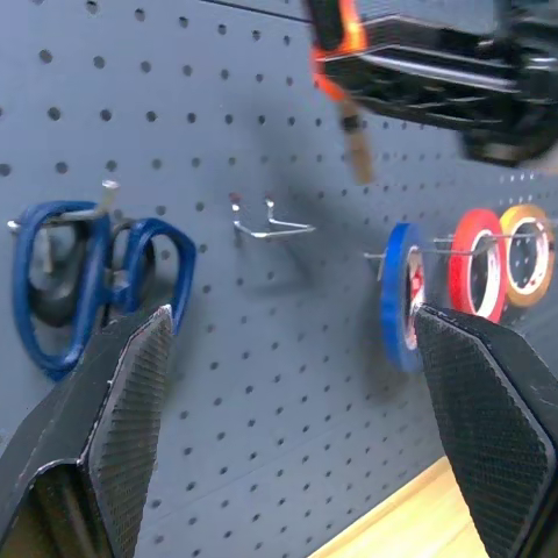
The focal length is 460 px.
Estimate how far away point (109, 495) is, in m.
0.067
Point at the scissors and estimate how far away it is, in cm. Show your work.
Pixel: (86, 290)
Edge pixels: (13, 291), (190, 291)
Apparent span = 190 - 13 = 177 px
True span ≈ 7.8 cm
Distance from the camera = focal length · true span / apparent span = 460 · 7.8 / 177 = 20.3 cm
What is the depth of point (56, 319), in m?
0.198
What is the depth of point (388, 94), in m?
0.184
